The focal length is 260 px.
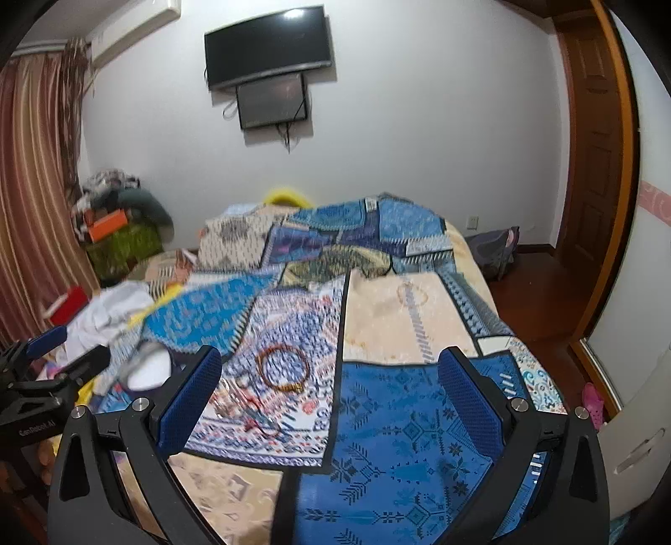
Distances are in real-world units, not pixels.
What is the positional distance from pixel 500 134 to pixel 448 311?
63.82 inches

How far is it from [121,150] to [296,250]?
5.976 feet

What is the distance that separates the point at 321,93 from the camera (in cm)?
120.8

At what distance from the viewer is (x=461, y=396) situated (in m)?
0.085

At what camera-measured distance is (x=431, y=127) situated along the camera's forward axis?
1.266 metres

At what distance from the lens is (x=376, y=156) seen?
139.3 centimetres

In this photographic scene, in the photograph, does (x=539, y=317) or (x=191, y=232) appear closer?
(x=539, y=317)

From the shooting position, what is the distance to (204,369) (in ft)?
0.304

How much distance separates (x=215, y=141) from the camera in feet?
4.465

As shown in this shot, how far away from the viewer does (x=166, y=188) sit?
151.1cm

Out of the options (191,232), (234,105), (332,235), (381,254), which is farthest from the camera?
(191,232)

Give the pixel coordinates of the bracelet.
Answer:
[283, 372]

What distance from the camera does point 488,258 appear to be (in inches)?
53.44

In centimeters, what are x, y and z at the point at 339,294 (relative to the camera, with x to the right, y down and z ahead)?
(1.8, 2.5, 37.5)

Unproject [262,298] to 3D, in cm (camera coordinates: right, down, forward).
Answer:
(-11.1, 3.6, 43.9)

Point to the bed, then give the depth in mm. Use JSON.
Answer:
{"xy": [411, 319], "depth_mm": 349}

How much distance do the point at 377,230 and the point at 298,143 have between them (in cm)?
94.6

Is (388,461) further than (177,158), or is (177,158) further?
(177,158)

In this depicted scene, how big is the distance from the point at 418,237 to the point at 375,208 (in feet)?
0.659
